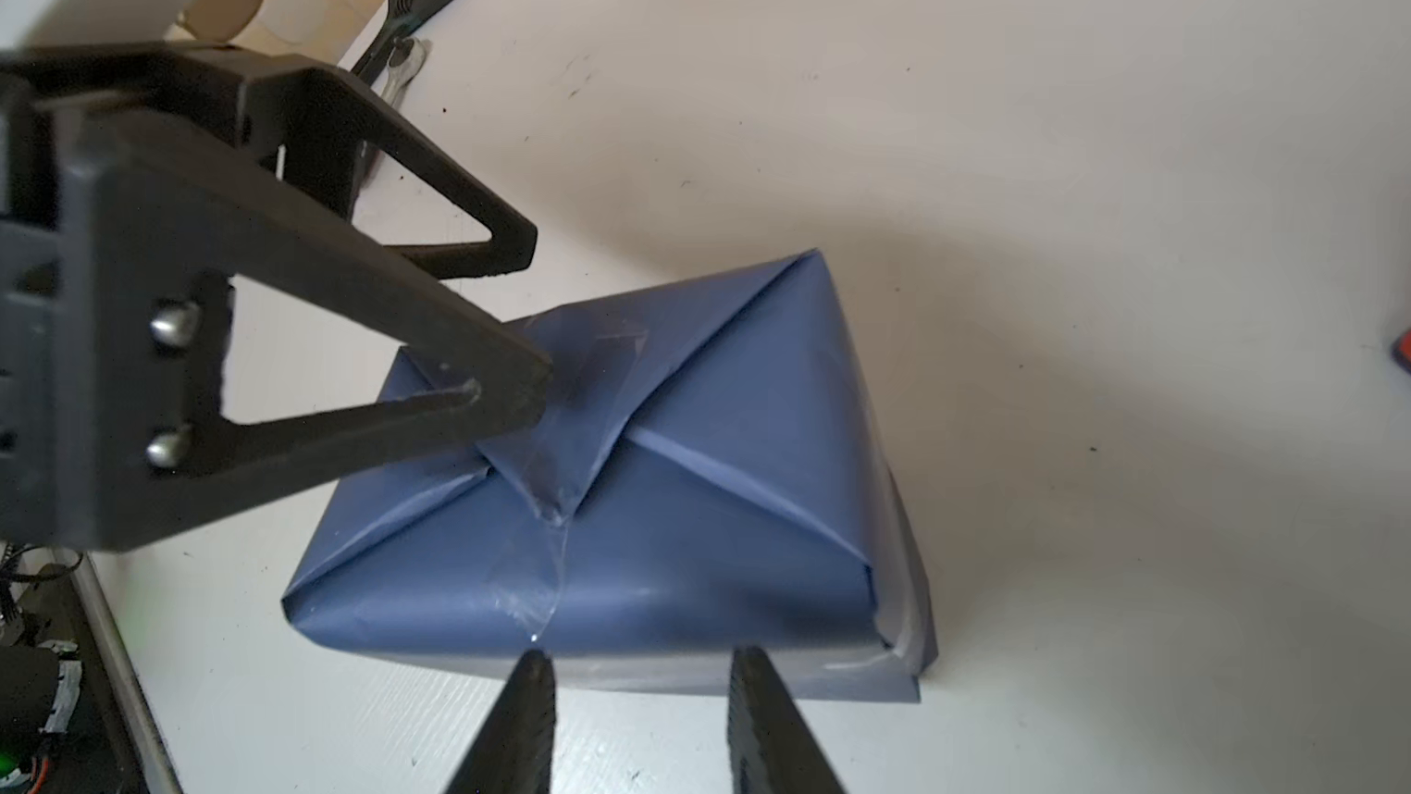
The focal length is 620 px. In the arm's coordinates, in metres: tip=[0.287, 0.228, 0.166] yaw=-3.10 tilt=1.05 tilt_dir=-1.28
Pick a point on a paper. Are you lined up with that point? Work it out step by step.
Paper: pixel (694, 546)
Where the gripper would land if it went straight down: (811, 702)
Error right in the image: about 0.005 m (measured parallel to the ground, though from here the point appears left of the landing spot)
Error up in the image: about 0.022 m
Image right, in the arm's axes = (cos(yaw), sin(yaw)) = (cos(-3.10), sin(-3.10)) = (-0.999, -0.042)
Image up, in the arm's axes = (-sin(yaw), cos(yaw)) = (0.042, -0.999)
Move = error right * image right + error up * image up = 0.005 * (-0.999, -0.042) + 0.022 * (0.042, -0.999) = (-0.004, -0.022) m
Goal = tip + move = (0.287, 0.228) + (-0.004, -0.022) = (0.283, 0.206) m
Length of the move = sqrt((-0.004)^2 + (-0.022)^2) = 0.022 m
Lined up (within 0.02 m)? 0.022 >= 0.02, so no
